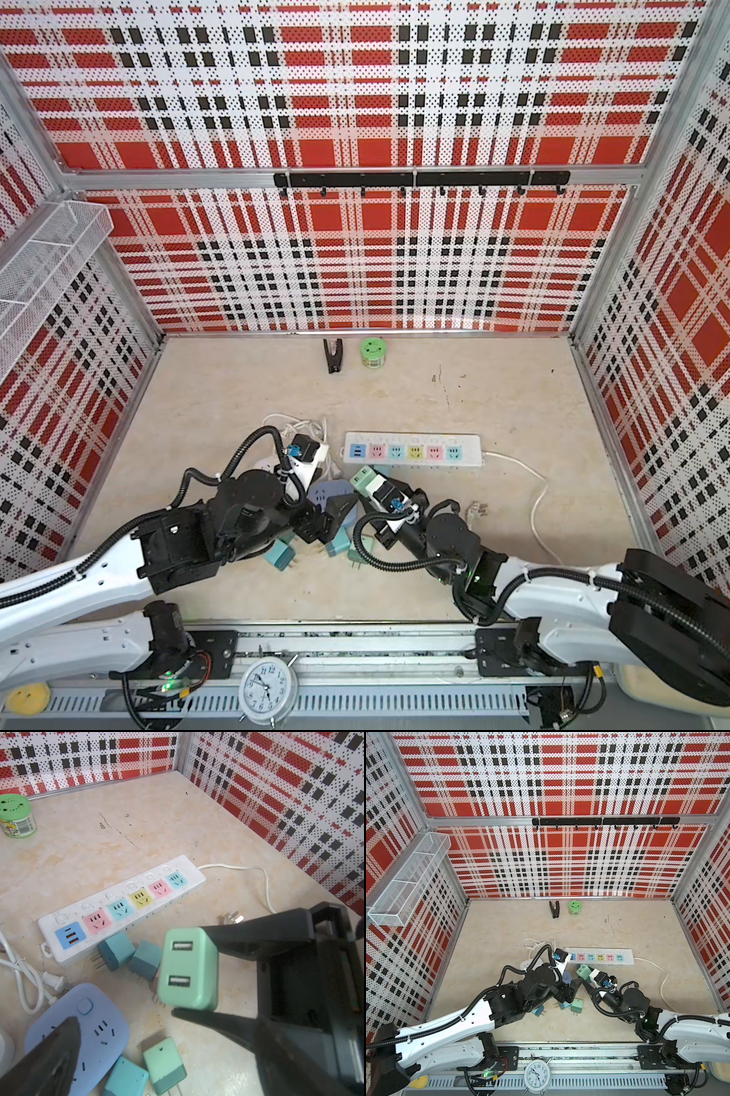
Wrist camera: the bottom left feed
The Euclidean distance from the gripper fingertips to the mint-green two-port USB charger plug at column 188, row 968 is 3 cm.
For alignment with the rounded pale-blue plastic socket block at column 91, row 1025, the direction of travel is left.
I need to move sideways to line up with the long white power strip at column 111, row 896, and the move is 9 cm left.
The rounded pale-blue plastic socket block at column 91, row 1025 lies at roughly 25 cm from the camera.
